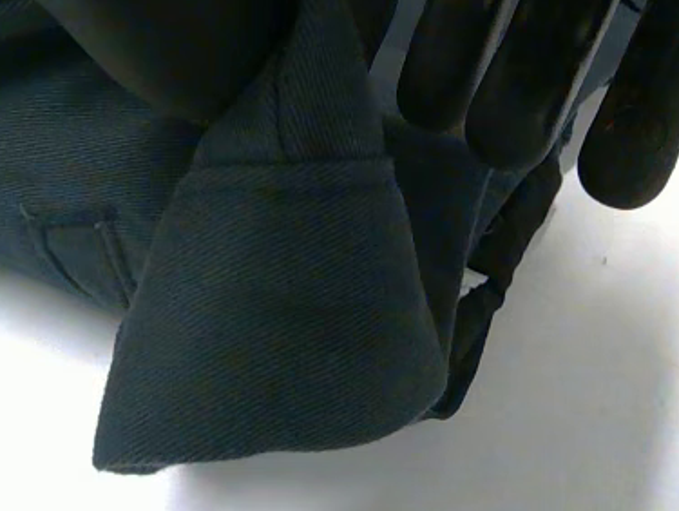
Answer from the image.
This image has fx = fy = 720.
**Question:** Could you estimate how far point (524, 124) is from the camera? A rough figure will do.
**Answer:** 12 cm.

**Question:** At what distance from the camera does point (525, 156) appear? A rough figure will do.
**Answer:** 12 cm.

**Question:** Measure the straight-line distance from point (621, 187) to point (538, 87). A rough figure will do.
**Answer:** 2 cm.

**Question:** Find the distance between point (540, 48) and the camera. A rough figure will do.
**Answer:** 11 cm.

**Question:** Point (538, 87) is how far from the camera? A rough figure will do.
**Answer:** 11 cm.

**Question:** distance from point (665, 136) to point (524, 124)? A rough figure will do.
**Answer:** 2 cm.

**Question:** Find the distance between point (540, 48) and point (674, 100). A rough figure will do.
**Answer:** 2 cm.

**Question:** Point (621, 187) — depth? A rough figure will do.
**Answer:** 11 cm.

